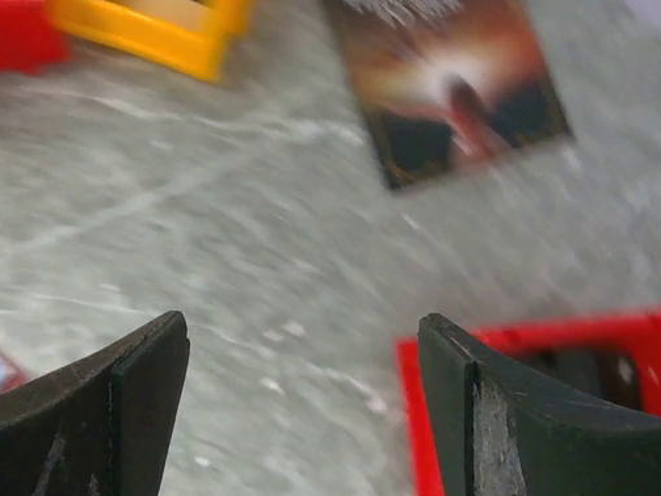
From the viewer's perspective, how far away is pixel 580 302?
0.384 meters

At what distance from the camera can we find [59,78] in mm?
378

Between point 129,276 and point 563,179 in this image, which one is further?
point 563,179

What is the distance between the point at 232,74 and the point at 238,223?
0.116 m

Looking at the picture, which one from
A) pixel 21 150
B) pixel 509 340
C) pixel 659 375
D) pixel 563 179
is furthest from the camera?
pixel 563 179

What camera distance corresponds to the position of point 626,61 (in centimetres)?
42.5

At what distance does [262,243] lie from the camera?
369 millimetres

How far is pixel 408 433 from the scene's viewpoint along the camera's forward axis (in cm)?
35.4

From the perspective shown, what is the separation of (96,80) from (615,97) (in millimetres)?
406

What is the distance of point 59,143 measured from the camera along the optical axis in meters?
0.369

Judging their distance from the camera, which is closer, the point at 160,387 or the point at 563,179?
the point at 160,387

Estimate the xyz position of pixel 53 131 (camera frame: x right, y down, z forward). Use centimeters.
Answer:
(-20.1, -8.4, 37.0)

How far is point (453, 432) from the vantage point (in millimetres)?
102

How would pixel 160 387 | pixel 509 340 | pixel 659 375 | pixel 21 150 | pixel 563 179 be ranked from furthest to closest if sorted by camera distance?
pixel 563 179 > pixel 21 150 > pixel 659 375 > pixel 509 340 > pixel 160 387

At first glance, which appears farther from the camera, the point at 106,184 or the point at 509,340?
the point at 106,184

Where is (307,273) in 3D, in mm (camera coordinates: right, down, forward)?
(-16, 18, 368)

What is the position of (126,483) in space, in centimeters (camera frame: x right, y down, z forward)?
(-3.8, 4.4, 9.4)

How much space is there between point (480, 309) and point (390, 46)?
0.210 m

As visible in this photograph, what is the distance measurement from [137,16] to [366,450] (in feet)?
1.080

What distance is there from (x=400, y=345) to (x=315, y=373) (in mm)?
62

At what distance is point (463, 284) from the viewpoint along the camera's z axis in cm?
37.8

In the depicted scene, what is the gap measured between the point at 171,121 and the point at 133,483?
0.324 metres

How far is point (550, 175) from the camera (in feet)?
1.315
